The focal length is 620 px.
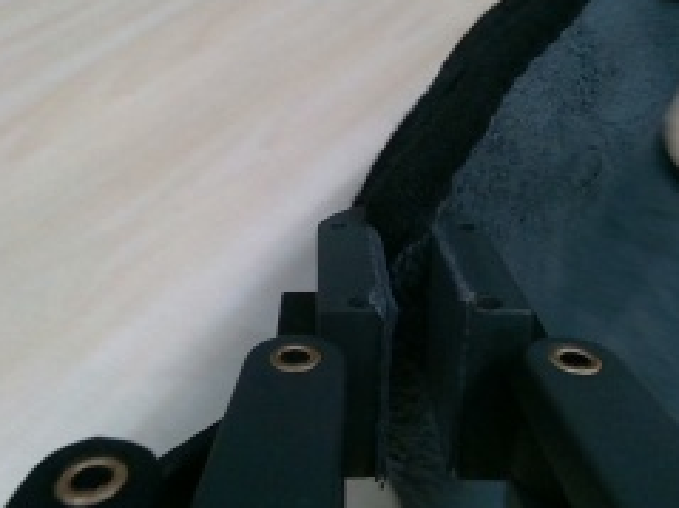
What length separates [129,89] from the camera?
0.867 feet

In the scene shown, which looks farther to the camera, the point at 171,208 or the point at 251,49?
the point at 251,49

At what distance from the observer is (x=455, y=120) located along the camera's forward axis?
4.83 inches

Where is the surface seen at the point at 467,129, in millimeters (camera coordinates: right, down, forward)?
(26, -25, 123)

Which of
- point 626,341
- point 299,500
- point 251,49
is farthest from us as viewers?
point 251,49

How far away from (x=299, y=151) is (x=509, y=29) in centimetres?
11.6

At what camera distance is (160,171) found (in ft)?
0.783

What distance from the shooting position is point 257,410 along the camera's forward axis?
0.209 feet

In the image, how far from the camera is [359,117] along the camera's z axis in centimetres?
26.5

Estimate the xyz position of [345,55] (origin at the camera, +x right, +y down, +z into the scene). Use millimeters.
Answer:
(3, -95, 289)

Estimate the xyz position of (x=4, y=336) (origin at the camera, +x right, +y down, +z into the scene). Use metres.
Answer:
(-0.106, 0.026, 0.195)

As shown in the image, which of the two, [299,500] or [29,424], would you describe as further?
[29,424]

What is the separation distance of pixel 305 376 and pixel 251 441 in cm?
1.2

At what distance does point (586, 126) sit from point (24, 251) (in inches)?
7.48

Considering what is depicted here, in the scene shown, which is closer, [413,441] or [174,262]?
[413,441]

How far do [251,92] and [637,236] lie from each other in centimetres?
17.0

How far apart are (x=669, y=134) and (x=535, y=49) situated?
0.521 ft

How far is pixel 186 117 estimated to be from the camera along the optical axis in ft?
0.842

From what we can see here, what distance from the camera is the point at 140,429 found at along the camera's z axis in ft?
0.598

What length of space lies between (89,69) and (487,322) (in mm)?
249

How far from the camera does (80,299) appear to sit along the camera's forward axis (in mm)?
205

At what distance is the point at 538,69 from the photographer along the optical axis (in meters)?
0.158

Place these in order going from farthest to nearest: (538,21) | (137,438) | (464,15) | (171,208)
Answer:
(464,15) → (171,208) → (137,438) → (538,21)
